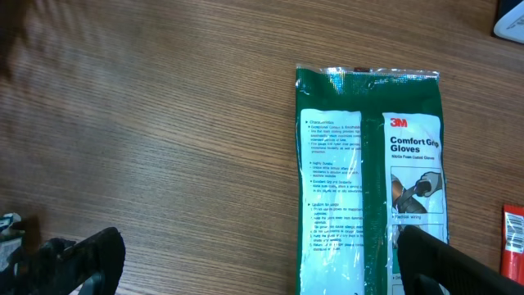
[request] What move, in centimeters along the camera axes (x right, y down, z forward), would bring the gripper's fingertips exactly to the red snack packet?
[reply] (21.6, 7.1, 13.3)
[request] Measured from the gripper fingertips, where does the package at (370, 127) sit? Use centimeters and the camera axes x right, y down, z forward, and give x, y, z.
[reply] (9.4, -5.2, 13.5)
